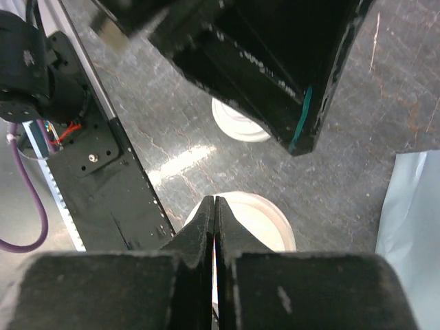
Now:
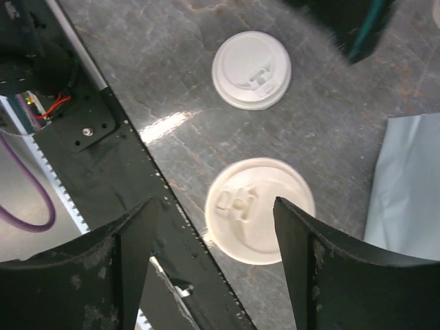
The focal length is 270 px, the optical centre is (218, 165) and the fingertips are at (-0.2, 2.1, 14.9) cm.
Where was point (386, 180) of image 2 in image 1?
[391, 221]
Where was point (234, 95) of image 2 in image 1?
[232, 126]
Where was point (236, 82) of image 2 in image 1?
[233, 114]
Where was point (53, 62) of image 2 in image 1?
[68, 94]
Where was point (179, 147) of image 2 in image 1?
[177, 176]
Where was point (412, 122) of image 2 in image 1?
[418, 158]
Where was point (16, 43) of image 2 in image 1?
[23, 87]
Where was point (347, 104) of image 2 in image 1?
[350, 138]
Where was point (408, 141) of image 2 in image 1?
[414, 178]
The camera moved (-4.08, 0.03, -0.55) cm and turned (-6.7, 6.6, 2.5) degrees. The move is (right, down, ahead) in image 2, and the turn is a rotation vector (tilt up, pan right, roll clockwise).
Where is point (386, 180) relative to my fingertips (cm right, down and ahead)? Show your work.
Match in image 1: (391, 221)
Lens distortion: small
Without the rotation = (391, 221) rotated by (6.7, -6.6, -2.5) degrees = (349, 180)
Parallax in x = 349 - 386 = -37 px
Pixels from centre = 349 - 218 = 131 px
Depth = (focal length × move right - pixels from centre × move ahead) / parallax = (270 × (-4.08) - 131 × (-0.55)) / (-37) = (-1101.6 - (-72.05)) / (-37) = -1029.55 / (-37) = 27.8 cm
Right of the camera = (x - centre x) × depth / focal length = (386 - 218) × 27.8 / 270 = 17.3 cm
Down from the camera = (y - centre y) × depth / focal length = (180 - 165) × 27.8 / 270 = 1.5 cm
Offset = (right, down, depth) - fingertips = (17.3, 1.5, 27.8) - (-0.2, 2.1, 14.9) = (17.5, -0.6, 12.9) cm
If I closed now, would that point be between the fingertips? no
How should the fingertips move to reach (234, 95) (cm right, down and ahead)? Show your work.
Match in image 1: (232, 126)
Lens distortion: small
Without the rotation = (232, 126) rotated by (6.7, -6.6, -2.5) degrees = (198, 93)
Parallax in x = 198 - 234 = -36 px
Pixels from centre = 198 - 218 = -20 px
Depth = (focal length × move right - pixels from centre × move ahead) / parallax = (270 × (-4.08) - (-20) × (-0.55)) / (-36) = (-1101.6 - 11) / (-36) = -1112.6 / (-36) = 30.9 cm
Right of the camera = (x - centre x) × depth / focal length = (234 - 218) × 30.9 / 270 = 1.8 cm
Down from the camera = (y - centre y) × depth / focal length = (95 - 165) × 30.9 / 270 = -8.0 cm
Offset = (right, down, depth) - fingertips = (1.8, -8.0, 30.9) - (-0.2, 2.1, 14.9) = (2.0, -10.1, 16.0) cm
If I closed now, would that point be between the fingertips? no
